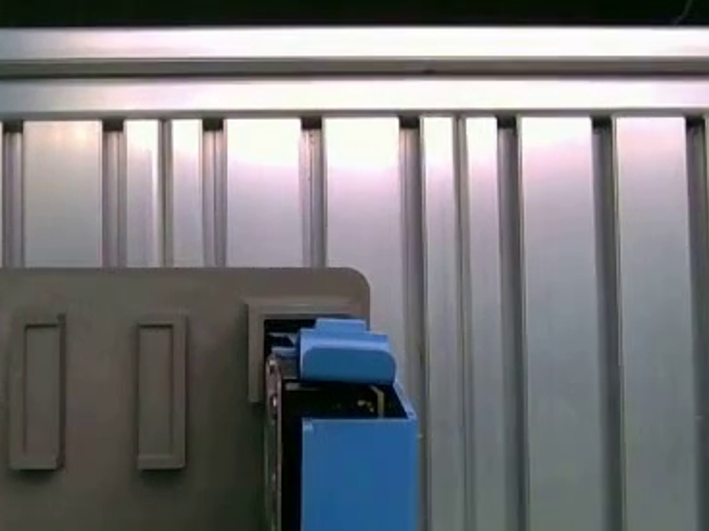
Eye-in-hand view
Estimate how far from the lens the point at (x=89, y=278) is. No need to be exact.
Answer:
It's about 11 inches away.
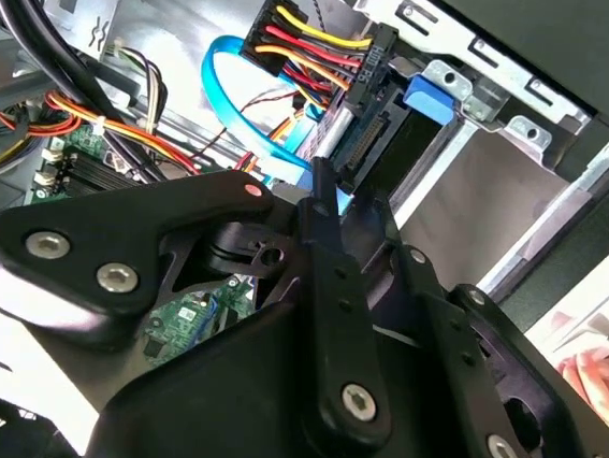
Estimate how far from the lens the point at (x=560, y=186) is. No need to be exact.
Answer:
It's about 6 inches away.
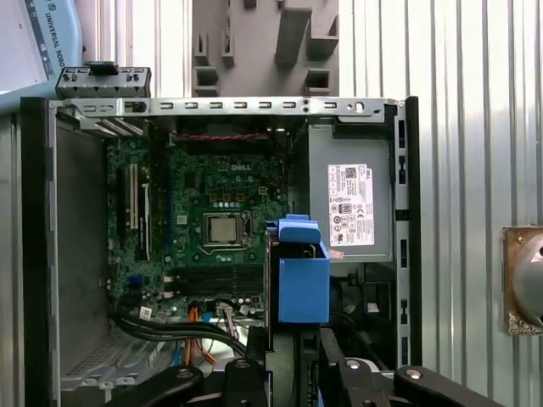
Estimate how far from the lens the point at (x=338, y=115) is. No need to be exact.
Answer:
It's about 12 inches away.
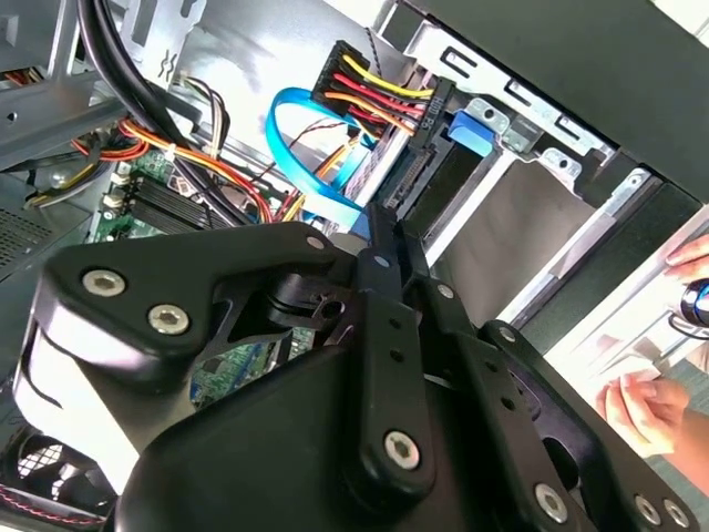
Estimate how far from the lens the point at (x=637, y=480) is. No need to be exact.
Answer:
It's about 3 inches away.
